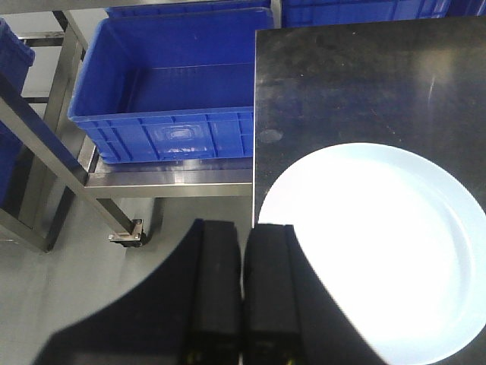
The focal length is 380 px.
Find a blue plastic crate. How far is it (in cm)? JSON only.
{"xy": [164, 91], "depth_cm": 100.9}
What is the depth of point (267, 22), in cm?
91.8
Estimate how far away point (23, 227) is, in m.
1.130
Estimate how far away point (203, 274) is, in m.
0.090
